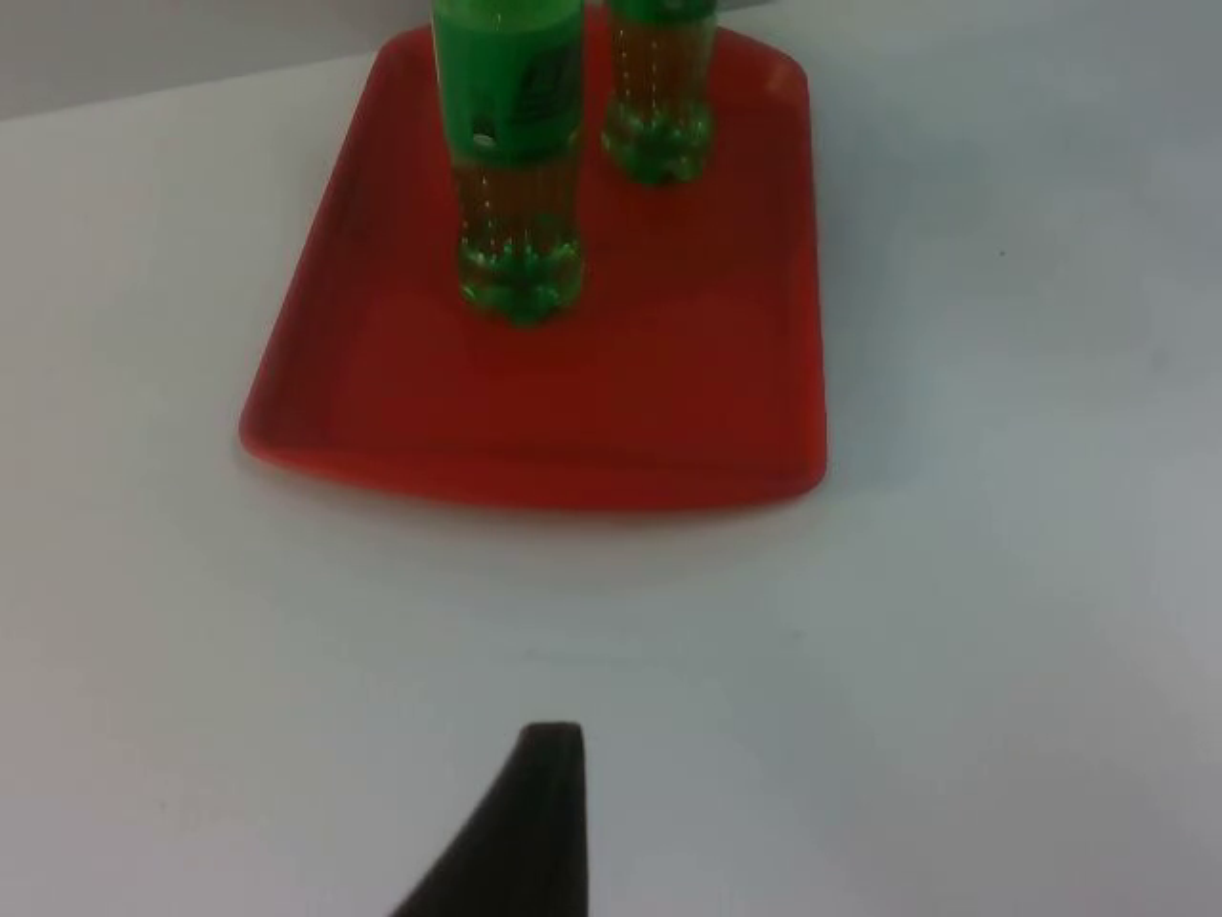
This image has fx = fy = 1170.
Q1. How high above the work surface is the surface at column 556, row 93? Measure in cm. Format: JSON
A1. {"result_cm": 12.9}

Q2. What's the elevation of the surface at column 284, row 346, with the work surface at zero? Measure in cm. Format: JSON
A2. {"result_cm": 1.6}

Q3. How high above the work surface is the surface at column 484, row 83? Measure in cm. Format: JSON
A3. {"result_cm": 13.6}

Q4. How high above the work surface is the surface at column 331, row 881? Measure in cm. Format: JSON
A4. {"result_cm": 0.0}

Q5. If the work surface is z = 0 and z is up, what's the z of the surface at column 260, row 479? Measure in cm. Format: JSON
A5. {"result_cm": 0.0}

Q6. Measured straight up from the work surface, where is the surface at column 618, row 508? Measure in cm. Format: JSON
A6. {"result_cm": 2.2}

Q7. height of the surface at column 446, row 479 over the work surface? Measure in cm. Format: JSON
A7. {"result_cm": 2.5}

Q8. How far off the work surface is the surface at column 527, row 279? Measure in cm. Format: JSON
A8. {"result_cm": 3.0}

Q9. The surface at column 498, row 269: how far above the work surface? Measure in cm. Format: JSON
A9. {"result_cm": 3.5}

